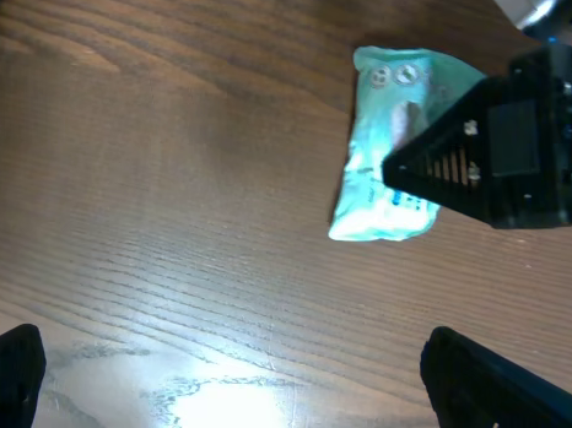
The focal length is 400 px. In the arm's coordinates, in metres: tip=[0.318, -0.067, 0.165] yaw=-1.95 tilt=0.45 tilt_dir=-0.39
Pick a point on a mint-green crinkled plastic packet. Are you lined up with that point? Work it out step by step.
Mint-green crinkled plastic packet: pixel (414, 80)
Going straight down, the gripper lands at: (226, 255)
Offset right in the image ≈ 0.110 m
Offset up in the image ≈ 0.111 m
Image right, in the arm's axes = (cos(yaw), sin(yaw)) = (cos(-1.95), sin(-1.95)) = (-0.370, -0.929)
Image up, in the arm's axes = (-sin(yaw), cos(yaw)) = (0.929, -0.370)
Move = offset right · image right + offset up · image up = 0.110 · (-0.370, -0.929) + 0.111 · (0.929, -0.370) = (0.062, -0.143) m
Target = tip + move = (0.318, -0.067) + (0.062, -0.143) = (0.380, -0.210) m
Length of the move = √(0.062² + (-0.143)²) = 0.156 m
Lined up (within 0.02 m)? 0.156 ≥ 0.02, so no
